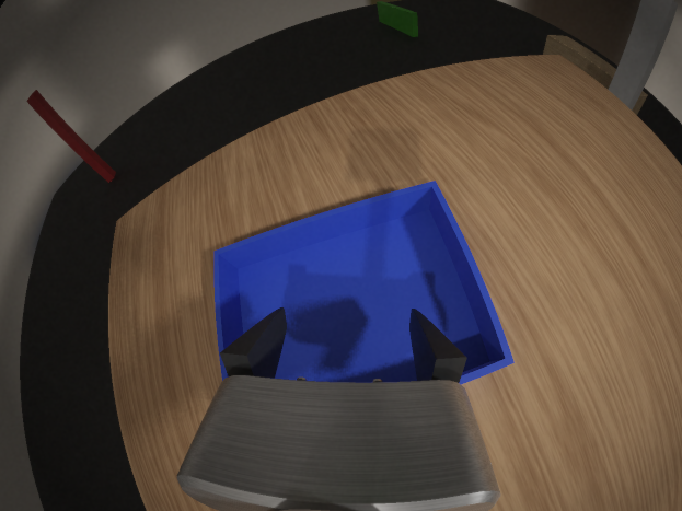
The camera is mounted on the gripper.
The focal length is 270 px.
(1) Is the point at [422, 212] set back farther from the camera than the point at [499, 89]?
(a) No
(b) Yes
Solution: (a)
(2) Depth comparison between the point at [529, 231] and the point at [288, 141]: which is farther?
(a) the point at [529, 231]
(b) the point at [288, 141]
Solution: (b)
(3) I'd like the distance from the camera to the tray at [361, 290].
(a) 47.6 centimeters
(b) 95.4 centimeters
(c) 23.8 centimeters
(d) 191.2 centimeters
Solution: (c)
(4) How far from the tray at [361, 290] is the point at [529, 231]?
(a) 3.7 centimeters
(b) 10.5 centimeters
(c) 6.2 centimeters
(d) 17.8 centimeters
Solution: (d)
